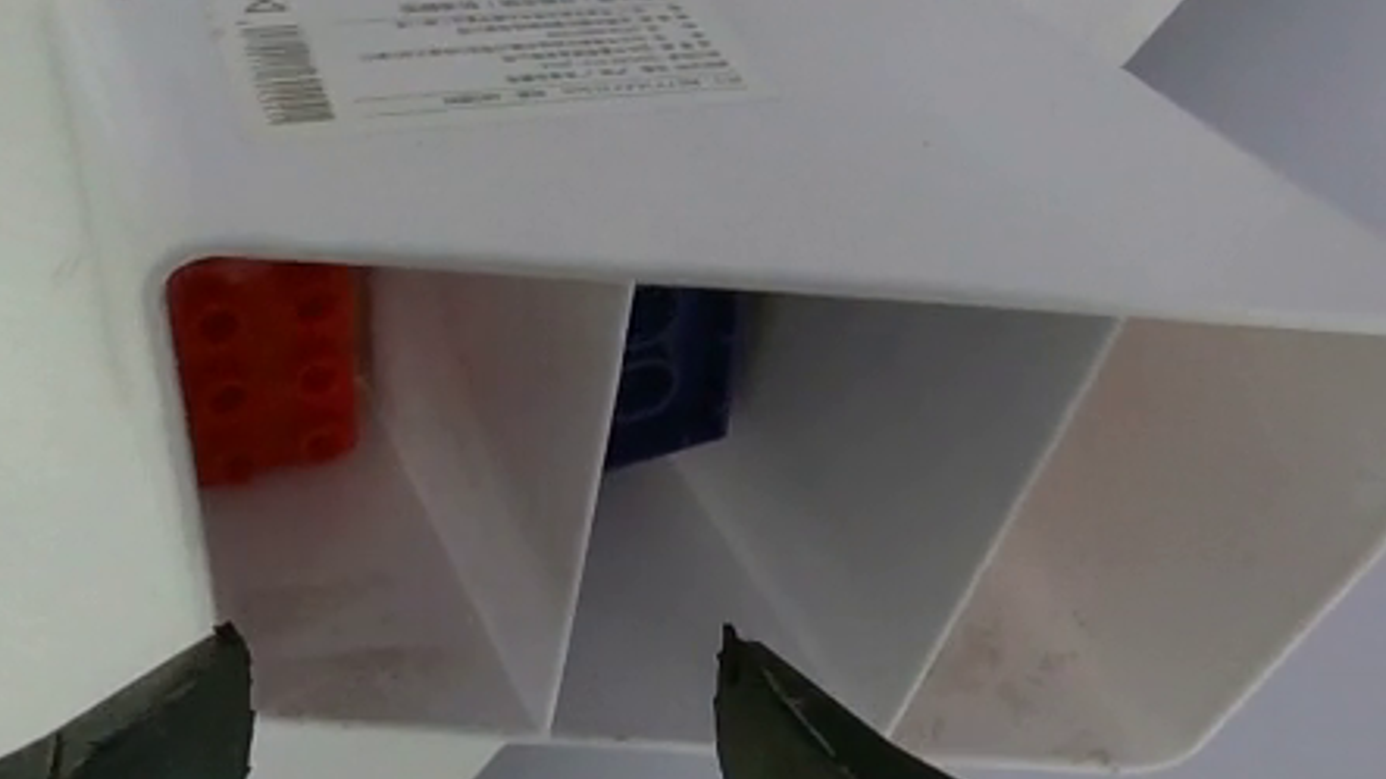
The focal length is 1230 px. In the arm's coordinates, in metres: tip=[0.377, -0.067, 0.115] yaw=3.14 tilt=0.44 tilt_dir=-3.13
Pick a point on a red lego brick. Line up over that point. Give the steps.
Red lego brick: pixel (264, 330)
Going straight down, the gripper lands at: (277, 276)
Gap right in the picture ≈ -0.004 m
Gap up in the picture ≈ -0.010 m
Picture right, in the arm's axes = (cos(yaw), sin(yaw)) = (cos(3.14), sin(3.14)) = (-1.000, 0.002)
Picture up, in the arm's axes = (-sin(yaw), cos(yaw)) = (-0.002, -1.000)
Move = gap right * picture right + gap up * picture up = -0.004 * (-1.000, 0.002) + (-0.010) * (-0.002, -1.000) = (0.004, 0.010) m
Target = tip + move = (0.377, -0.067) + (0.004, 0.010) = (0.381, -0.057) m
Length of the move = sqrt(0.004^2 + 0.010^2) = 0.011 m
Already lined up (within 0.02 m)? 0.011 < 0.02, so yes
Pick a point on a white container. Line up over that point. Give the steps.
White container: pixel (1099, 436)
Going straight down, the gripper lands at: (277, 276)
Gap right in the picture ≈ 0.115 m
Gap up in the picture ≈ -0.021 m
Picture right, in the arm's axes = (cos(yaw), sin(yaw)) = (cos(3.14), sin(3.14)) = (-1.000, 0.002)
Picture up, in the arm's axes = (-sin(yaw), cos(yaw)) = (-0.002, -1.000)
Move = gap right * picture right + gap up * picture up = 0.115 * (-1.000, 0.002) + (-0.021) * (-0.002, -1.000) = (-0.115, 0.021) m
Target = tip + move = (0.377, -0.067) + (-0.115, 0.021) = (0.262, -0.046) m
Length of the move = sqrt((-0.115)^2 + 0.021^2) = 0.117 m
Already lined up (within 0.02 m)? 0.117 >= 0.02, so no
